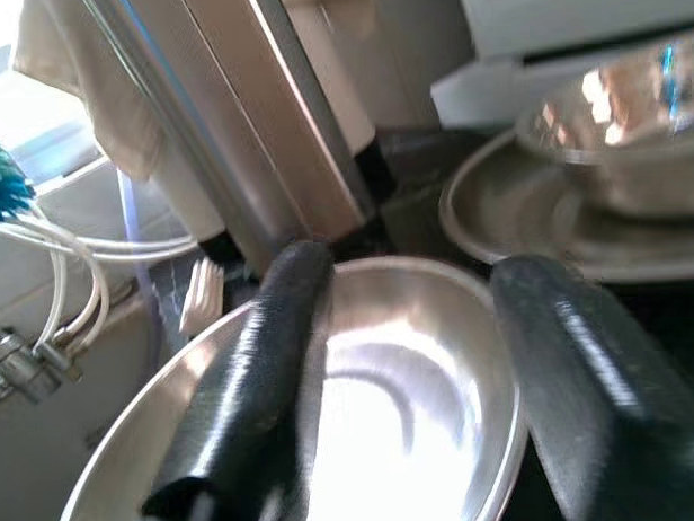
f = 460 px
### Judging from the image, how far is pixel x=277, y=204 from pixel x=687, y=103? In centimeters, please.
Around 24.0 centimeters

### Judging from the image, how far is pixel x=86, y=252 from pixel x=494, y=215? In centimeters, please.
Around 32.4 centimeters

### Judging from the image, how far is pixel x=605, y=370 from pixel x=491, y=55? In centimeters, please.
Around 47.2 centimeters

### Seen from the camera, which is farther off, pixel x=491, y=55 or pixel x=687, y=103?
Pixel x=491, y=55

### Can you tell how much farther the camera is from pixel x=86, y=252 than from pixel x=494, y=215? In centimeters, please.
Around 13.0 centimeters

